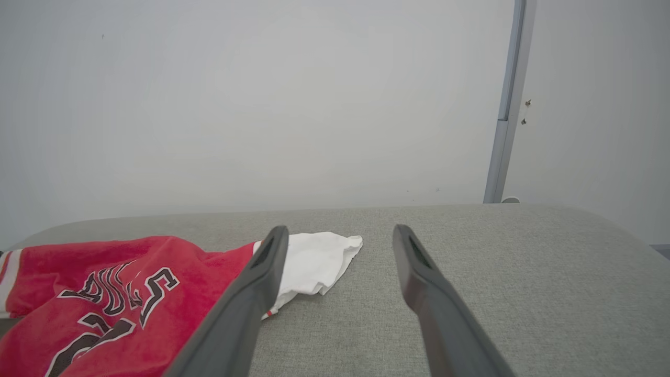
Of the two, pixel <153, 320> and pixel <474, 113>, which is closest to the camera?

pixel <153, 320>

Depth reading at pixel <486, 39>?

approximately 44.4cm

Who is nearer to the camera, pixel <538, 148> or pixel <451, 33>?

pixel <451, 33>

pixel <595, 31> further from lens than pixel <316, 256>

yes

